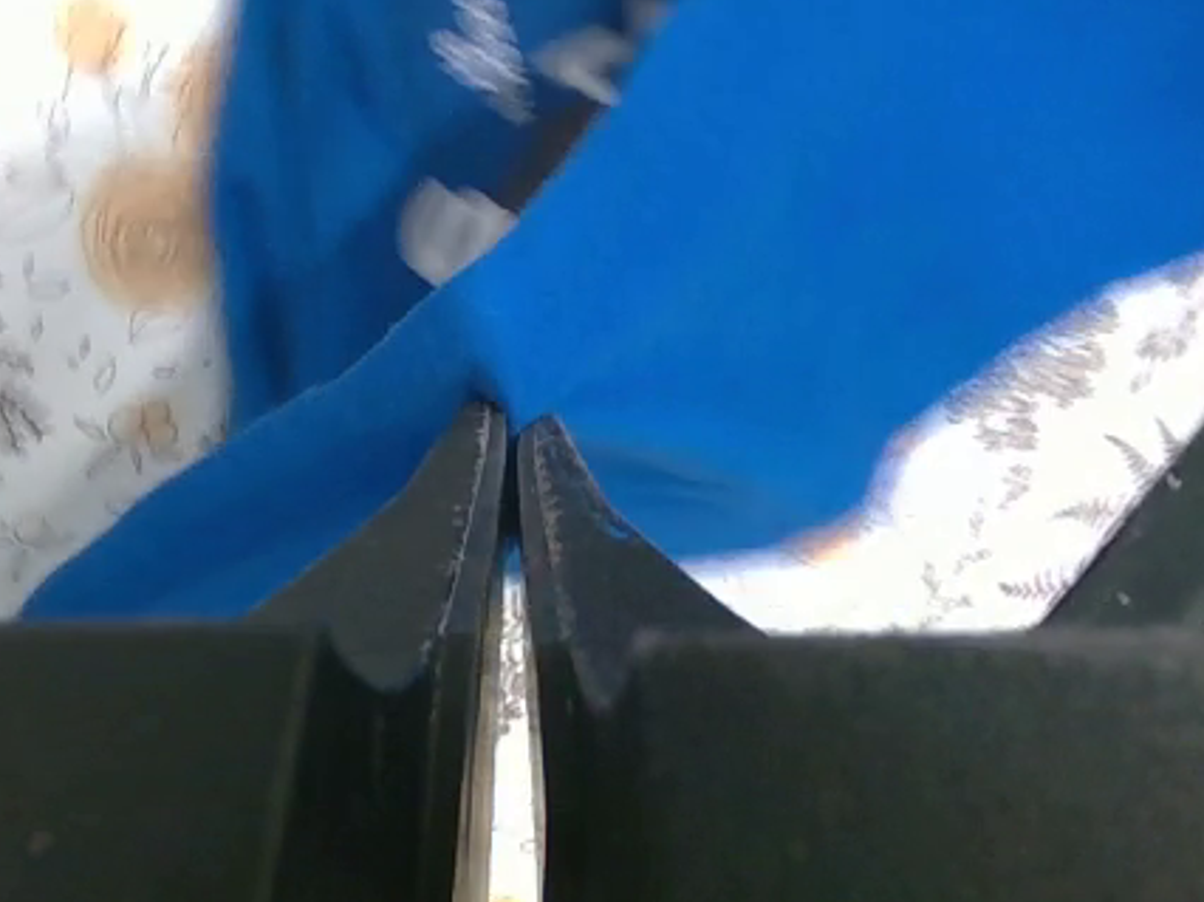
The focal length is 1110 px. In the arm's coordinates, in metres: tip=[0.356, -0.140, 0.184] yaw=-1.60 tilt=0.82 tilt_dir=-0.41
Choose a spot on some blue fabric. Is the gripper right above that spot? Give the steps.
Blue fabric: pixel (968, 74)
Going straight down, the gripper lands at: (293, 289)
Error right in the image ~ 0.222 m
Error up in the image ~ 0.063 m
Image right, in the arm's axes = (cos(yaw), sin(yaw)) = (cos(-1.60), sin(-1.60)) = (-0.029, -1.000)
Image up, in the arm's axes = (-sin(yaw), cos(yaw)) = (1.000, -0.029)
Move = error right * image right + error up * image up = 0.222 * (-0.029, -1.000) + 0.063 * (1.000, -0.029) = (0.057, -0.224) m
New position = tip + move = (0.356, -0.140) + (0.057, -0.224) = (0.413, -0.364) m
Distance to move = sqrt(0.057**2 + (-0.224)**2) = 0.231 m
Lined up (within 0.02 m)? 0.231 >= 0.02, so no
